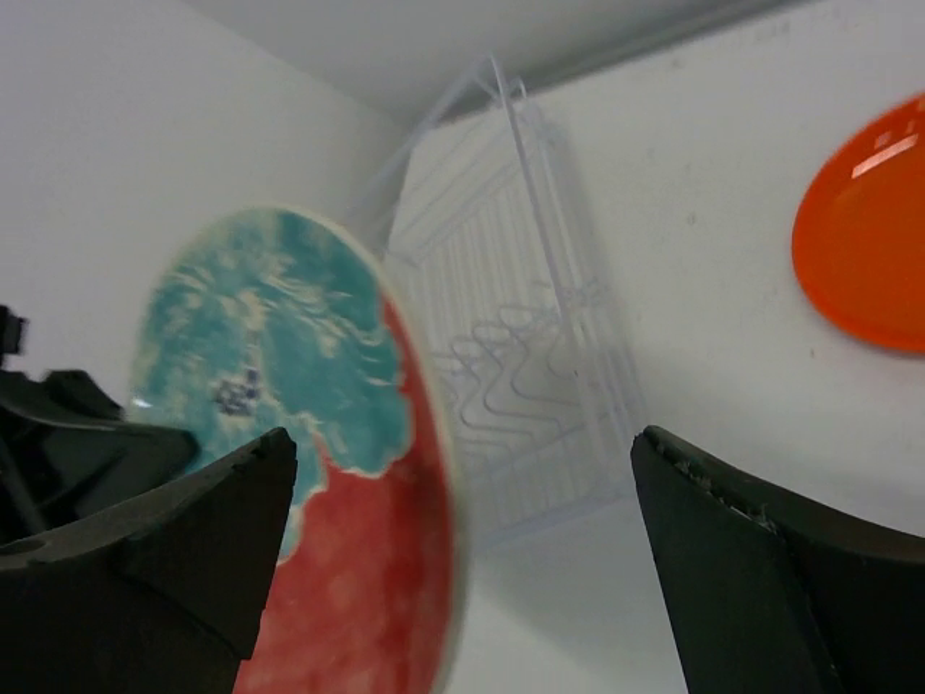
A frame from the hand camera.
Relative to the gripper, the orange plate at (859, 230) is on the right.
From the lens, the orange plate is about 33.1 centimeters away.
